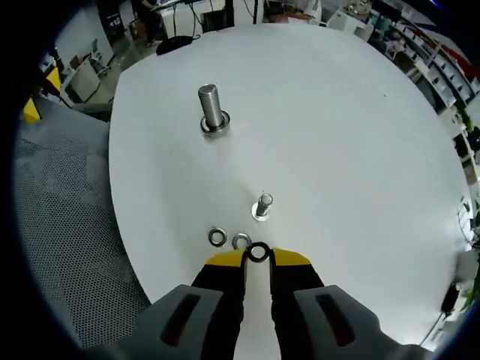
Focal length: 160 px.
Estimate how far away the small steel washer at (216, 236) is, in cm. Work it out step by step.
Physical span ≈ 2.0 cm
Opposite edges: (210, 230), (224, 244)
Apparent span = √((224 - 210)² + (244 - 230)²) = 20 px
Depth = focal length × physical span / apparent span = 160 × 2.0 / 20 = 16.0 cm
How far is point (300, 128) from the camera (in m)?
0.20
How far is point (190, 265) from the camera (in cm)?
14.5
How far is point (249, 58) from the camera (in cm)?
26.4
